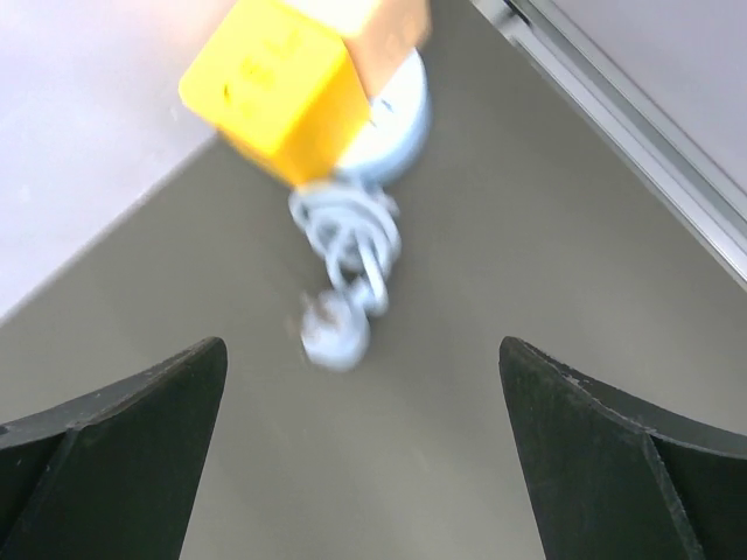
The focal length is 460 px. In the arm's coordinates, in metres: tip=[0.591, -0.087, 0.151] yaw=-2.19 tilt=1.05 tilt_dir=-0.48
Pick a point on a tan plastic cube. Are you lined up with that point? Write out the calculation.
Tan plastic cube: at (358, 22)
Going straight down, the gripper lands at: (411, 351)
Offset right in the picture: about -0.009 m
Offset up in the picture: about 0.140 m
Picture right, in the arm's axes = (cos(yaw), sin(yaw)) = (cos(-2.19), sin(-2.19)) = (-0.580, -0.814)
Picture up, in the arm's axes = (-sin(yaw), cos(yaw)) = (0.814, -0.580)
Move = offset right * picture right + offset up * picture up = -0.009 * (-0.580, -0.814) + 0.140 * (0.814, -0.580) = (0.119, -0.074) m
New position = tip + move = (0.591, -0.087) + (0.119, -0.074) = (0.710, -0.161) m
Distance to move = sqrt(0.119^2 + (-0.074)^2) = 0.140 m
Lined up (within 0.02 m)? 0.140 >= 0.02, so no
